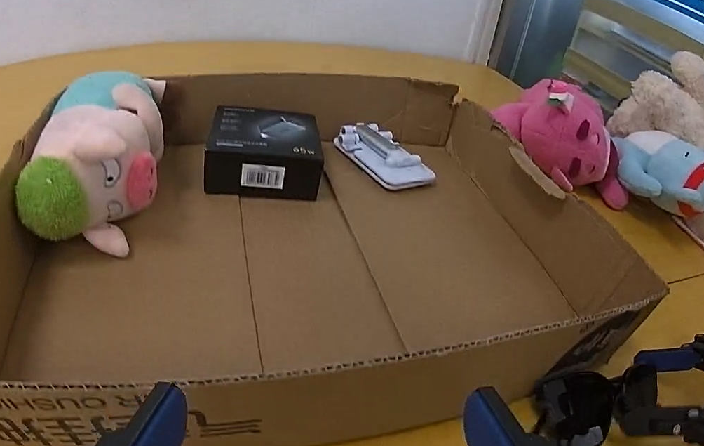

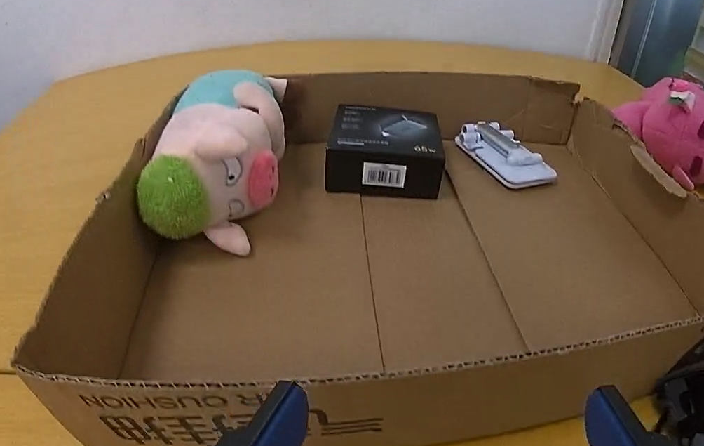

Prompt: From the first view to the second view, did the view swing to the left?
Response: yes

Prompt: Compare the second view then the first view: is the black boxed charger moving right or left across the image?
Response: left

